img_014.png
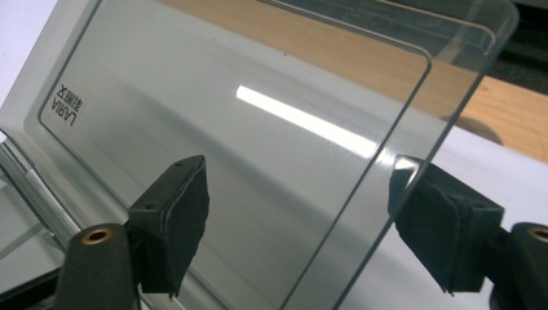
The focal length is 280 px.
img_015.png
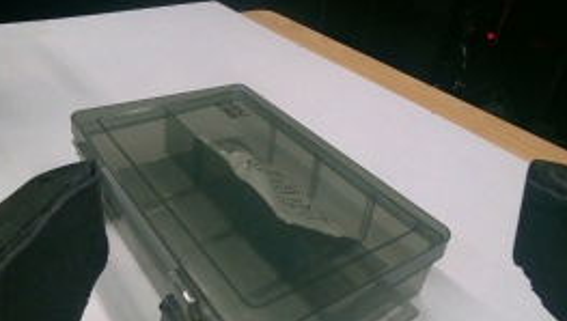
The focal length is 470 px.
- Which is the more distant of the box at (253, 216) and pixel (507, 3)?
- pixel (507, 3)
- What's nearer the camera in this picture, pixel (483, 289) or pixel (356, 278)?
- pixel (356, 278)
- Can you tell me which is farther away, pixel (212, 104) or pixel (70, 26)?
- pixel (70, 26)
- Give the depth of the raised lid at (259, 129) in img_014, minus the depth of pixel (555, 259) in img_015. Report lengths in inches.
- 4.4 inches
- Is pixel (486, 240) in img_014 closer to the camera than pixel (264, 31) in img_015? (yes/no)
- yes
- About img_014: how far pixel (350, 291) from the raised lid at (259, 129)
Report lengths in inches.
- about 4.4 inches
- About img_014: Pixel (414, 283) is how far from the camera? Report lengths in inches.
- about 5.2 inches
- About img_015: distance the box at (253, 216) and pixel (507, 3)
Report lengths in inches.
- about 76.3 inches
